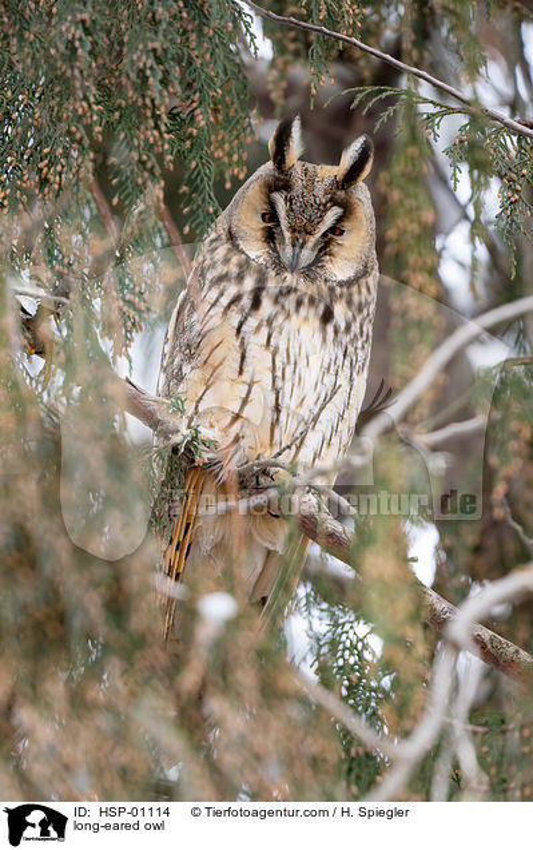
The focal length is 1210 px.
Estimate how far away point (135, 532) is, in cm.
70.4
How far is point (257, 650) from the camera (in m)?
0.715
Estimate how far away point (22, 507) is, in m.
0.695
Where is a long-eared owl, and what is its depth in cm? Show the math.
Location: (269, 349)
Endpoints: (168, 634), (297, 116)
Size in the image = √((297 - 168)² + (634 - 116)²) = 534 px
True size ≈ 34.0 cm
Depth = focal length · true size / size in the image = 1210 · 34.0 / 534 = 77.0 cm
